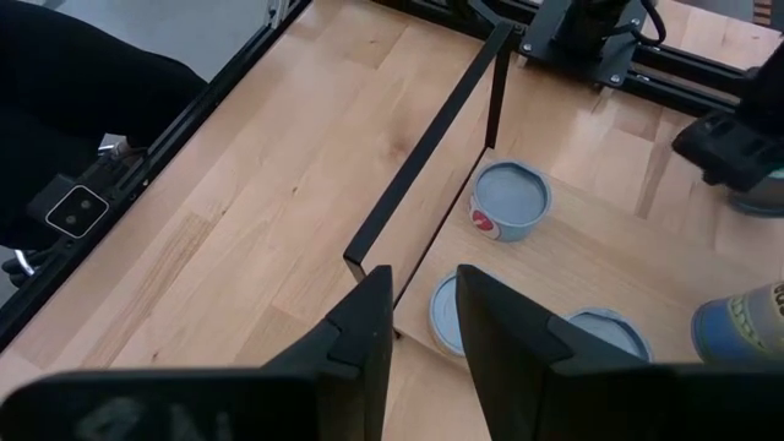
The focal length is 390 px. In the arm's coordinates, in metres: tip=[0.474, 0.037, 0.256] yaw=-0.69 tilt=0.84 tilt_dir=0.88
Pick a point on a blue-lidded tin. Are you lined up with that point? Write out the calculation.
Blue-lidded tin: at (510, 196)
Spot straight below the gripper: (402, 381)
Offset right in the picture ≈ 0.091 m
Offset up in the picture ≈ 0.140 m
Picture right, in the arm's axes = (cos(yaw), sin(yaw)) = (cos(-0.69), sin(-0.69)) = (0.771, -0.637)
Picture up, in the arm's axes = (-sin(yaw), cos(yaw)) = (0.637, 0.771)
Move = offset right × picture right + offset up × picture up = 0.091 × (0.771, -0.637) + 0.140 × (0.637, 0.771) = (0.159, 0.050) m
New position = tip + move = (0.474, 0.037) + (0.159, 0.050) = (0.633, 0.087) m
Length of the move = √(0.159² + 0.050²) = 0.167 m
Lined up (within 0.02 m)? 0.167 ≥ 0.02, so no
